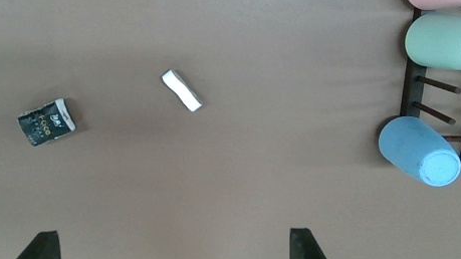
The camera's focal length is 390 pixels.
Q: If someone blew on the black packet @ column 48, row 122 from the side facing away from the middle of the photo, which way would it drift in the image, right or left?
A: Right.
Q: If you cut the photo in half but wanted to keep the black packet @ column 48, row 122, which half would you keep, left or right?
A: Left.
